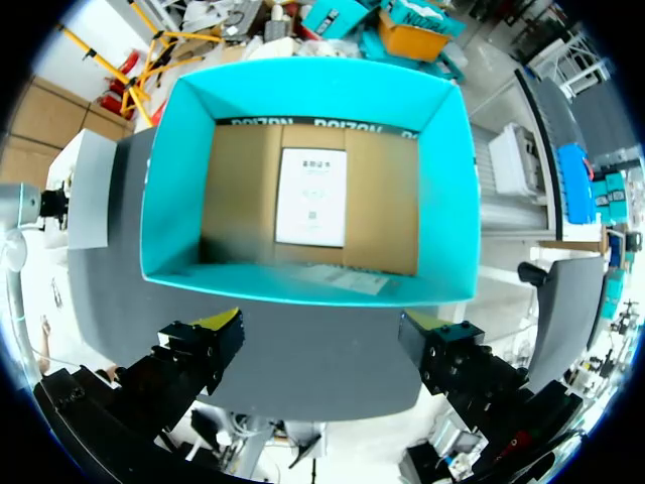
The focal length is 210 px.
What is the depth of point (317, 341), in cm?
34.9
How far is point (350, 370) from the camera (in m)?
0.350
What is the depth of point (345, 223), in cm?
34.5
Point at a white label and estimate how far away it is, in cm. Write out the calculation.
Pixel: (311, 198)
Endpoints: (309, 245), (313, 149)
Span in pixels = sqrt((313 - 309)^2 + (245 - 149)^2) = 96 px
Physical span ≈ 16.3 cm
Depth = focal length * physical span / span in pixels = 210 * 16.3 / 96 = 35.7 cm
